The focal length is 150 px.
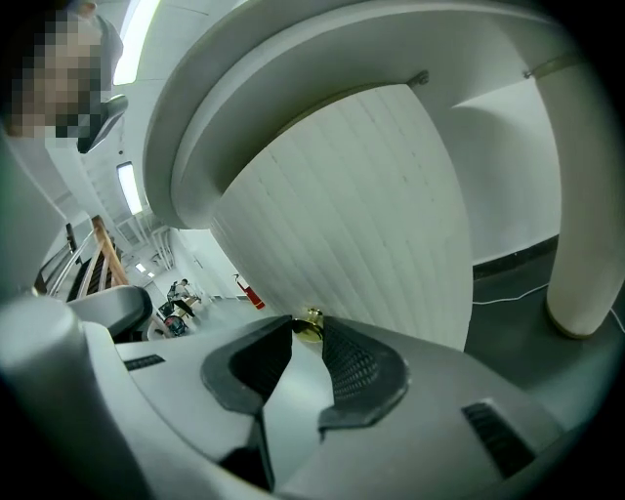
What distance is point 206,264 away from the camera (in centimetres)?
242.2

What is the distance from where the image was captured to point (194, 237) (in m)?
2.057

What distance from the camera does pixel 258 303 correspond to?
5.262ft

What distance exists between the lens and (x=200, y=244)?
205.1 cm

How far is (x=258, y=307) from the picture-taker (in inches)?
63.52

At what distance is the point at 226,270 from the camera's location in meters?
2.001
